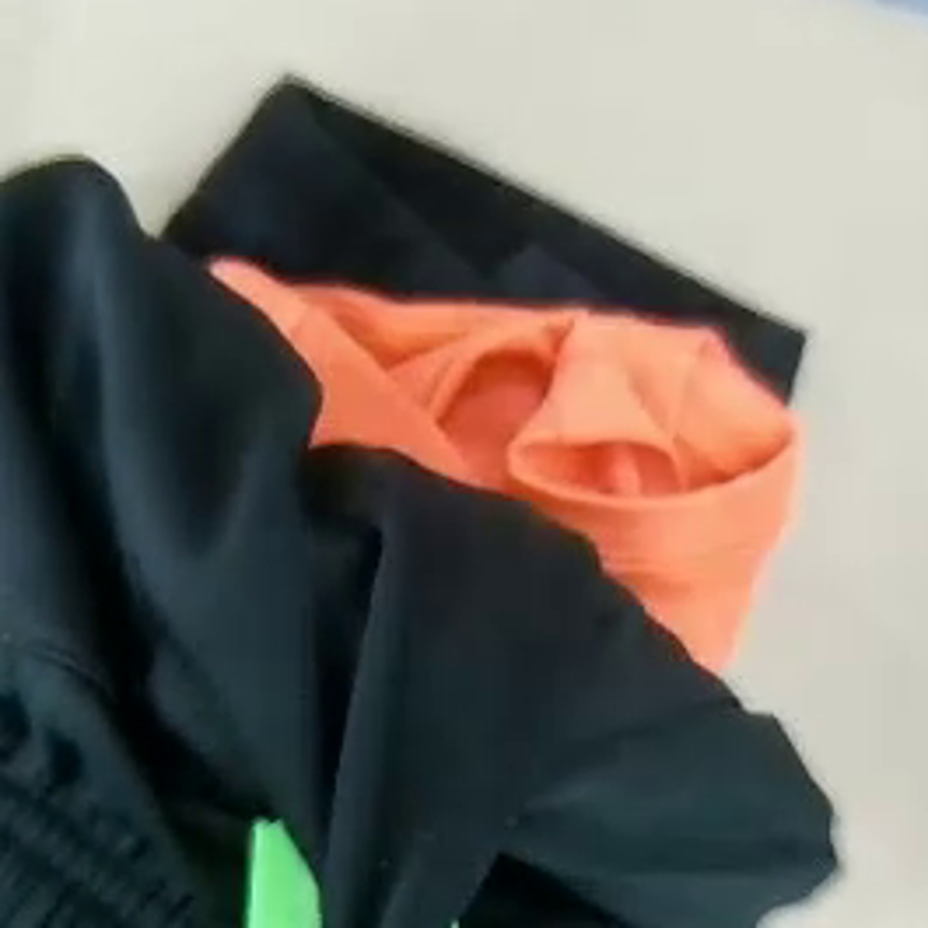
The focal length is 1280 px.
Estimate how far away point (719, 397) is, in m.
0.337
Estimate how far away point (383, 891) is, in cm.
12.3
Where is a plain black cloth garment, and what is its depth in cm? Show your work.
Position in the image: (323, 197)
Opposite edges: (216, 161), (728, 294)
Size in pixels = √((728 − 216)² + (294 − 161)²) = 529 px
Physical size ≈ 16.5 cm
Depth = focal length × physical size / size in pixels = 1280 × 16.5 / 529 = 39.9 cm
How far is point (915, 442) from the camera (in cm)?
41.1
